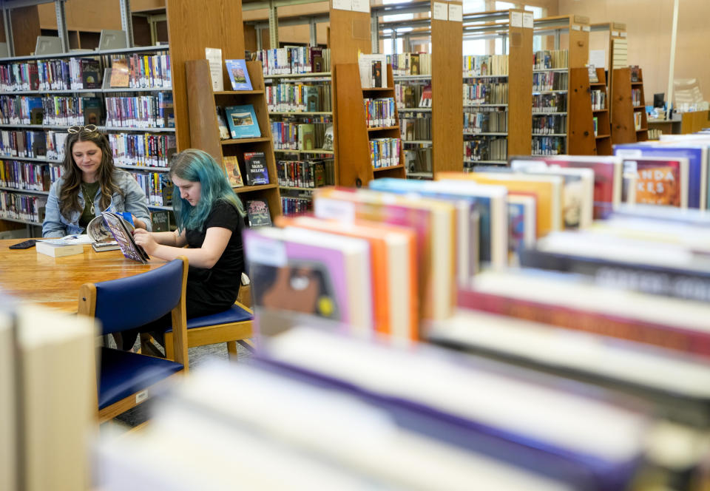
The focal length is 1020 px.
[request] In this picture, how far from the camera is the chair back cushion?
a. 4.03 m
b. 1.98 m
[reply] a
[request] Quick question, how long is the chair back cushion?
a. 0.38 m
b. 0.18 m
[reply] a
